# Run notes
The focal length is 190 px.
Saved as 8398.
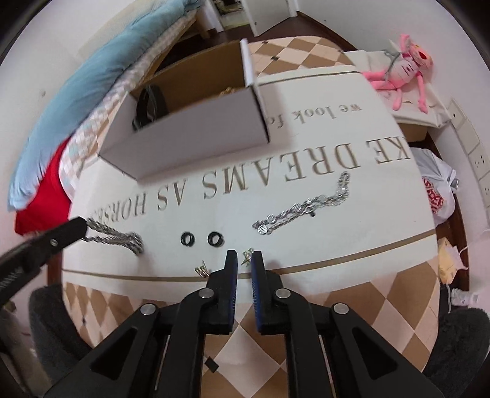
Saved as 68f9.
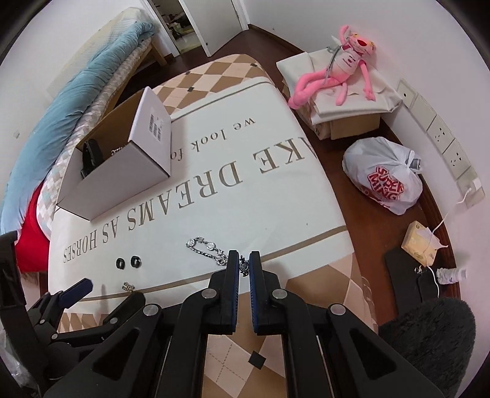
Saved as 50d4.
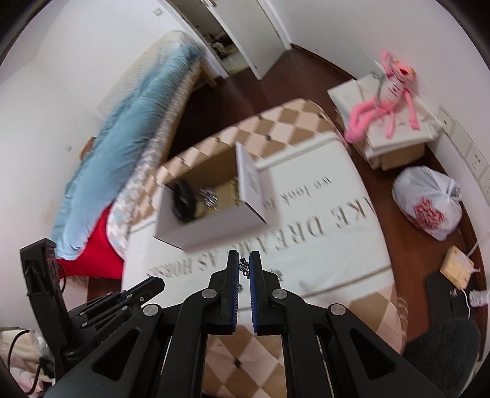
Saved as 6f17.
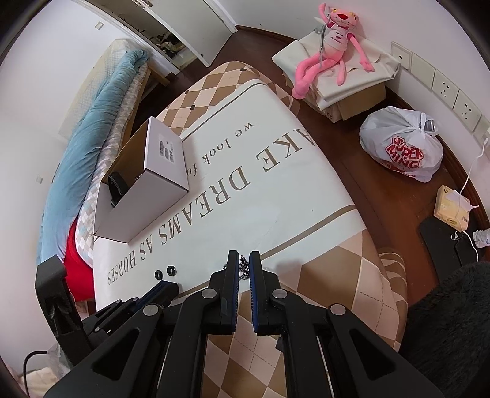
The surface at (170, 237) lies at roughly 24 centimetres from the camera.
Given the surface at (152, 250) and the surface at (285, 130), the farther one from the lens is the surface at (152, 250).
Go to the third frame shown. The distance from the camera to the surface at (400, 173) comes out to 51 centimetres.
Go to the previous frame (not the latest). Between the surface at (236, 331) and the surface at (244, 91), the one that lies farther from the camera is the surface at (244, 91).
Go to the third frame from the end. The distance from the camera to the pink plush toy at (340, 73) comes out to 49 centimetres.
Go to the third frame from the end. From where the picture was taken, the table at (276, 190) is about 17 centimetres away.
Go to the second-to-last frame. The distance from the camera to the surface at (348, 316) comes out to 6 centimetres.
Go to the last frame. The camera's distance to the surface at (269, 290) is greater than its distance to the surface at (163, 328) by 2 centimetres.
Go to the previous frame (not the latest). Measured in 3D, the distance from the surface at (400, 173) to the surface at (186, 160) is 75 centimetres.
